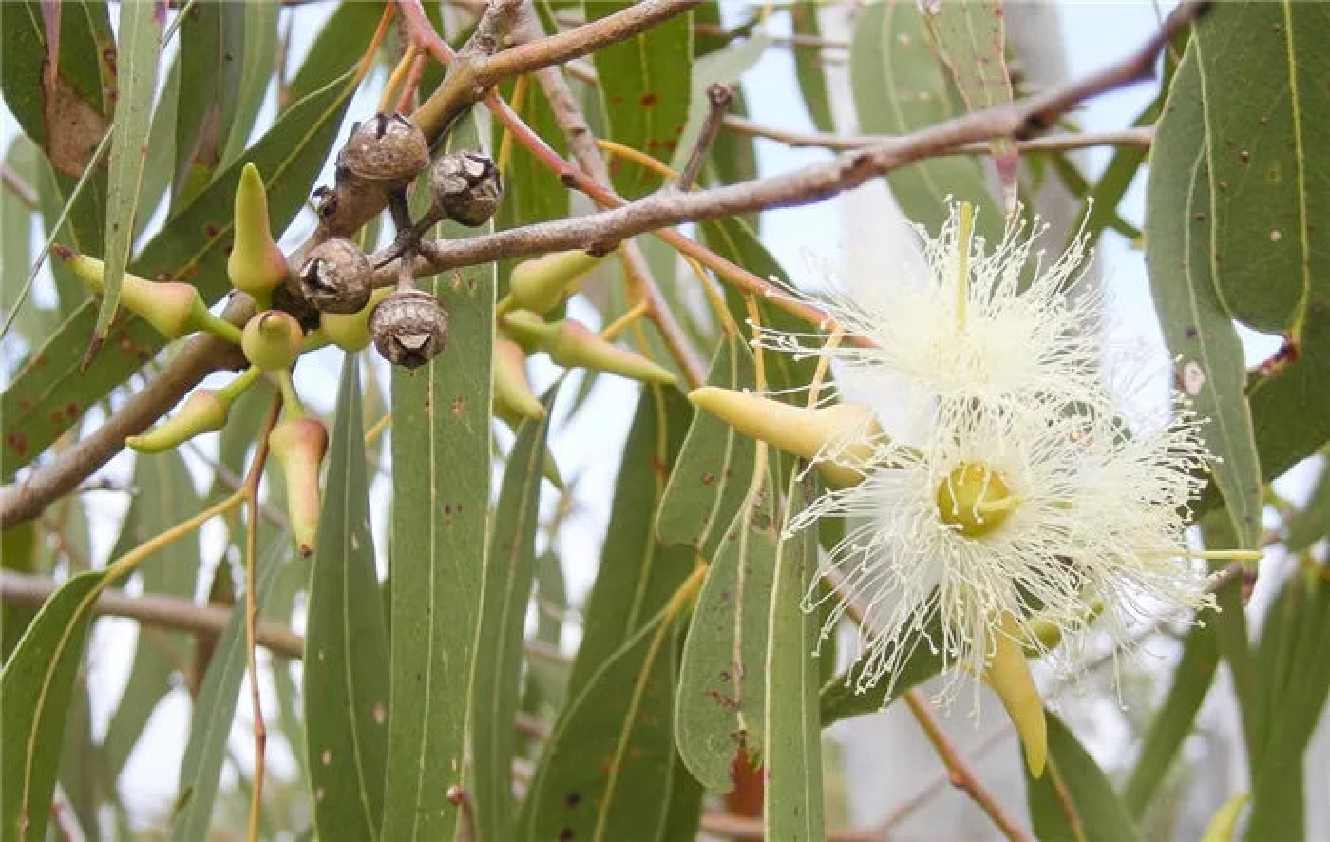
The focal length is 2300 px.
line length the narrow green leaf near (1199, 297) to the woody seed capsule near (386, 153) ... 0.07 m
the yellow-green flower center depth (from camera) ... 0.19 m
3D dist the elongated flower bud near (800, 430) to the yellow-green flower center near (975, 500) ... 0.02 m
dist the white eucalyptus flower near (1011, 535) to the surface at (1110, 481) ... 0.01 m
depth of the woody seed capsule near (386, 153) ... 0.18 m
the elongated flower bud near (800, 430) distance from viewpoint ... 0.18 m
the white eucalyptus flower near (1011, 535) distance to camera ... 0.20 m
